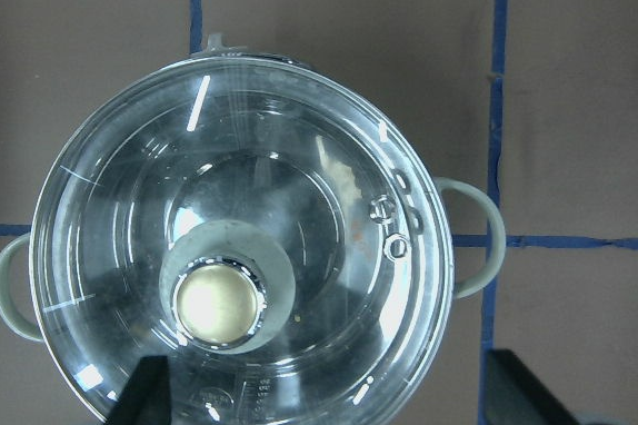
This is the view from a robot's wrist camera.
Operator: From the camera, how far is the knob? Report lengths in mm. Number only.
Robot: 235
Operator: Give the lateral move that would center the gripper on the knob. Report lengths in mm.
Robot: left 43
